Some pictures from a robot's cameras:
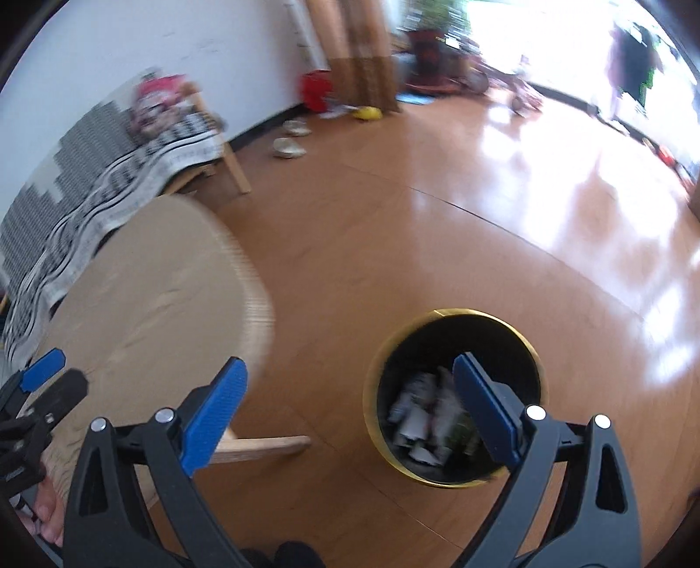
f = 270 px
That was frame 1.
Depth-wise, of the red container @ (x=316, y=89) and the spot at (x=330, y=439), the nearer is the spot at (x=330, y=439).
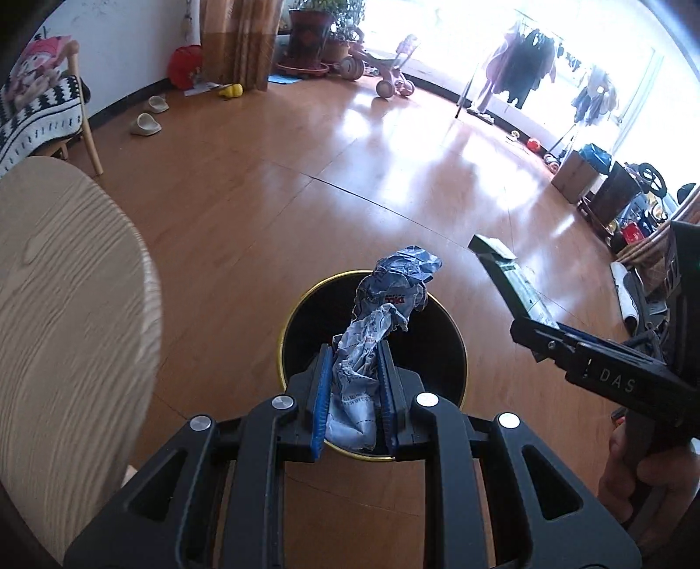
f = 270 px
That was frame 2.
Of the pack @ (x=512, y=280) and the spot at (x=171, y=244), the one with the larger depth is the spot at (x=171, y=244).
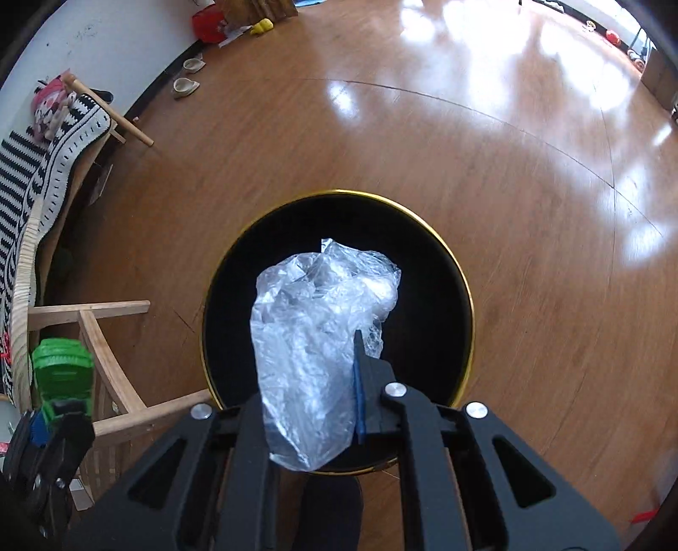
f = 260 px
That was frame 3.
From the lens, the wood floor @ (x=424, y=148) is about 495 mm away.
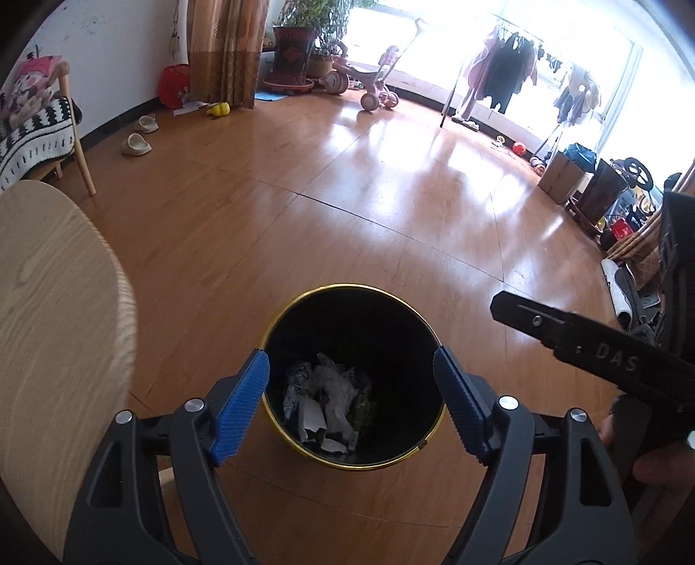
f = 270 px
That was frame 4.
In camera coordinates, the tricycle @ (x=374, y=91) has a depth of 1665 mm.
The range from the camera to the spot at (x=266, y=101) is 1514 mm.
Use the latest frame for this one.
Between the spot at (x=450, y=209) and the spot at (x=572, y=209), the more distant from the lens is the spot at (x=572, y=209).
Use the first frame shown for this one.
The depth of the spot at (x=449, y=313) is 360 mm.
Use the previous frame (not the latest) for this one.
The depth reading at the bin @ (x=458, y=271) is 182 mm.
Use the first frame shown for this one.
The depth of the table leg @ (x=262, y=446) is 358 mm.
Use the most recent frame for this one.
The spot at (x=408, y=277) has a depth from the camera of 754 mm.
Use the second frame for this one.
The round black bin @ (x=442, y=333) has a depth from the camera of 365 mm.
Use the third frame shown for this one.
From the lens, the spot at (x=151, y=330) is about 581 mm away.
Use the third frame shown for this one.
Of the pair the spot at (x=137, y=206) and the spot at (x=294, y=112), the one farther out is the spot at (x=137, y=206).
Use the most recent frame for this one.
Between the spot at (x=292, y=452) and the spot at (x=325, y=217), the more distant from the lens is the spot at (x=325, y=217).
